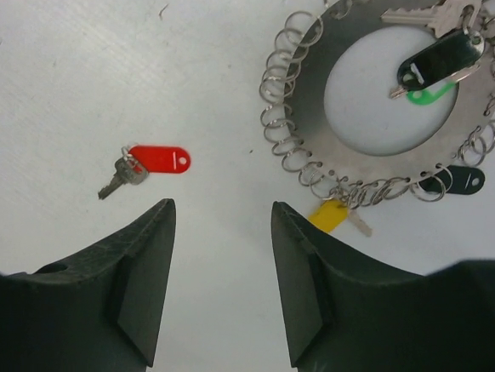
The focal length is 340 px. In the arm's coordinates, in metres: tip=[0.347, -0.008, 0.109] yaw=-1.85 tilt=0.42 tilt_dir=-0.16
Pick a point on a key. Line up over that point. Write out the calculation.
Key: pixel (128, 174)
Going straight down, the gripper lands at: (233, 129)
Error right in the picture ≈ -0.083 m
Error up in the picture ≈ -0.038 m
Picture right, in the arm's axes = (cos(yaw), sin(yaw)) = (cos(-1.85), sin(-1.85)) = (-0.276, -0.961)
Picture up, in the arm's axes = (-sin(yaw), cos(yaw)) = (0.961, -0.276)
Move = error right * picture right + error up * picture up = -0.083 * (-0.276, -0.961) + (-0.038) * (0.961, -0.276) = (-0.014, 0.090) m
Target = tip + move = (0.347, -0.008) + (-0.014, 0.090) = (0.333, 0.082) m
Length of the move = sqrt((-0.014)^2 + 0.090^2) = 0.091 m
Lined up before moving (within 0.02 m)? 0.091 >= 0.02, so no
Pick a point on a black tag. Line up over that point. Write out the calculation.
Black tag: pixel (468, 180)
Going straight down, the gripper lands at: (233, 129)
Error right in the picture ≈ 0.173 m
Error up in the picture ≈ -0.030 m
Picture right, in the arm's axes = (cos(yaw), sin(yaw)) = (cos(-1.85), sin(-1.85)) = (-0.276, -0.961)
Picture up, in the arm's axes = (-sin(yaw), cos(yaw)) = (0.961, -0.276)
Move = error right * picture right + error up * picture up = 0.173 * (-0.276, -0.961) + (-0.030) * (0.961, -0.276) = (-0.077, -0.158) m
Target = tip + move = (0.347, -0.008) + (-0.077, -0.158) = (0.270, -0.166) m
Length of the move = sqrt((-0.077)^2 + (-0.158)^2) = 0.176 m
Lined up before moving (within 0.02 m)? 0.176 >= 0.02, so no
